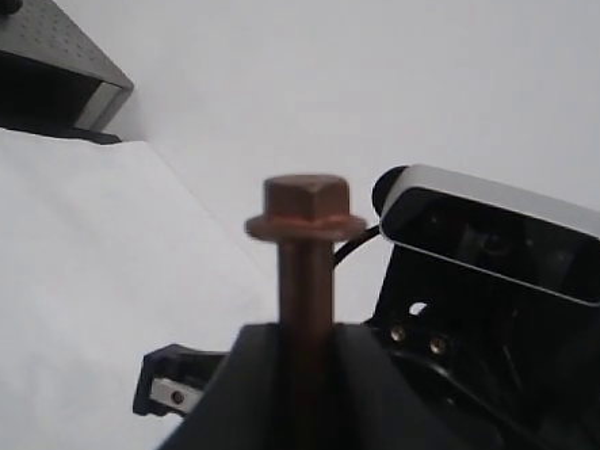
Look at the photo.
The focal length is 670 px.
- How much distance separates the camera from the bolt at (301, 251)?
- The camera is 4.2in from the bolt at (301, 251).
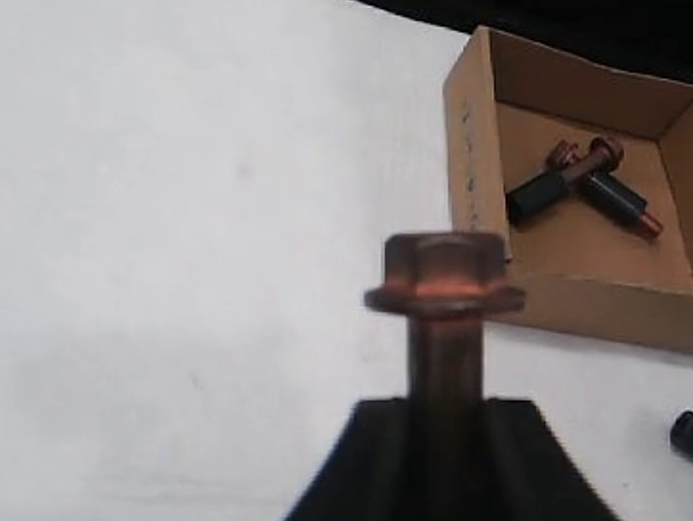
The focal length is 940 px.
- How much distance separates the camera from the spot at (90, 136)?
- The camera is 16.7in from the spot at (90, 136).
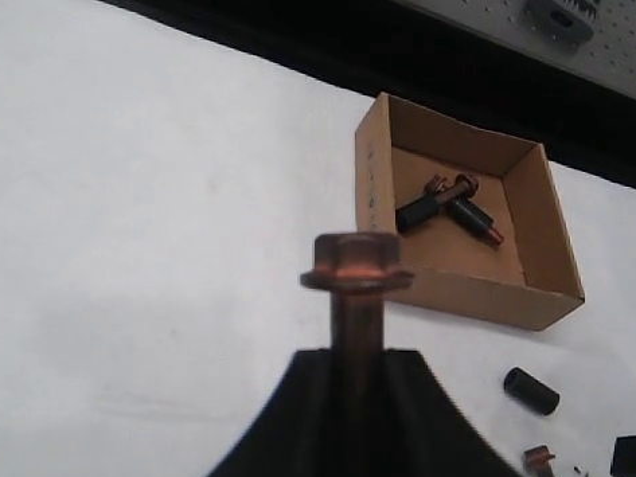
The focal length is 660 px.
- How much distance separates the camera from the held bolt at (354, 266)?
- The camera is 4.3in from the held bolt at (354, 266).
